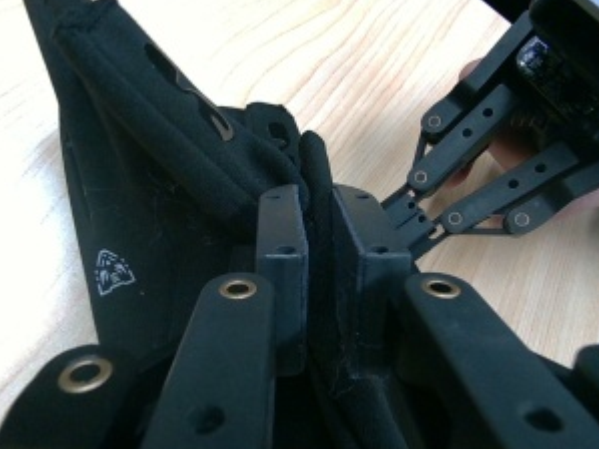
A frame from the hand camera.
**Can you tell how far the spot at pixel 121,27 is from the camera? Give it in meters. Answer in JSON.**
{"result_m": 0.119}

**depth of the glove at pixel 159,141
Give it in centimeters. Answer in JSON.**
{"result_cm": 11.7}

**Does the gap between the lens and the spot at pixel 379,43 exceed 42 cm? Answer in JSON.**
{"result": false}

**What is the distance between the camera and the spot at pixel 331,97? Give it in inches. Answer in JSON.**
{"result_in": 9.9}

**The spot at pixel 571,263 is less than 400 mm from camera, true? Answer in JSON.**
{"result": true}

